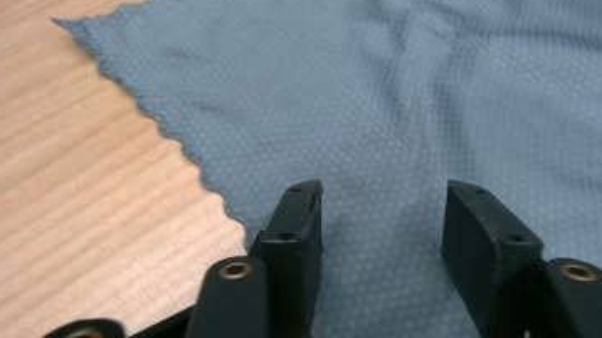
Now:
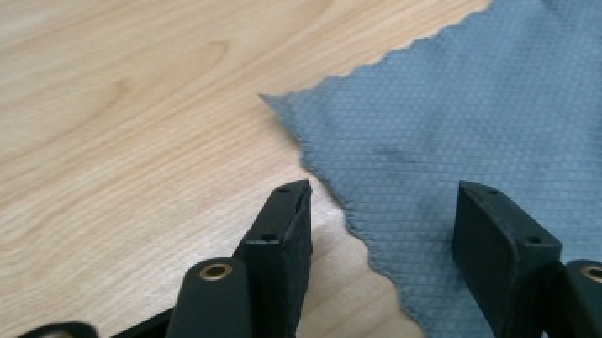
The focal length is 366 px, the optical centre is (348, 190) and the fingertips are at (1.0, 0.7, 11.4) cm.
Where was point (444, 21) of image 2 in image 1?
out of view
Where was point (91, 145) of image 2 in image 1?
out of view
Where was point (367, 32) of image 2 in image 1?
out of view
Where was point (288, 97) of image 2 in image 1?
[83, 21]
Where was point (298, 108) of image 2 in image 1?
[94, 29]
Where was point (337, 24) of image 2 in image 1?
out of view
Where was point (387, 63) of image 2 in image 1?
out of view
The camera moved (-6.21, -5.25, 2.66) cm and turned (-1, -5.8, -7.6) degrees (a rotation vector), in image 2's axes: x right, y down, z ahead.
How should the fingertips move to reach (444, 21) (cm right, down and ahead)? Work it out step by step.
In image 1: out of view, so can't triangulate
Depth ≈ 15.2 cm
Right of the camera = (x − centre x) × depth / focal length = (444 − 348) × 15.2 / 366 = 4.0 cm
Down from the camera = (y − centre y) × depth / focal length = (21 − 190) × 15.2 / 366 = -7.0 cm
From the fingertips = (right, down, depth) − fingertips = (4.0, -7.0, 15.2) − (1.0, 0.7, 11.4) = (3.0, -7.7, 3.8) cm
Between the fingers? no
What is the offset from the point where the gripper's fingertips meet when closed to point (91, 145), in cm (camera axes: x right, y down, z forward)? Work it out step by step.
In image 1: out of view, so can't triangulate
Depth ≈ 13.1 cm
Right of the camera = (x − centre x) × depth / focal length = (91 − 348) × 13.1 / 366 = -9.2 cm
Down from the camera = (y − centre y) × depth / focal length = (145 − 190) × 13.1 / 366 = -1.6 cm
From the fingertips = (right, down, depth) − fingertips = (-9.2, -1.6, 13.1) − (1.0, 0.7, 11.4) = (-10.2, -2.3, 1.7) cm
Between the fingers? no
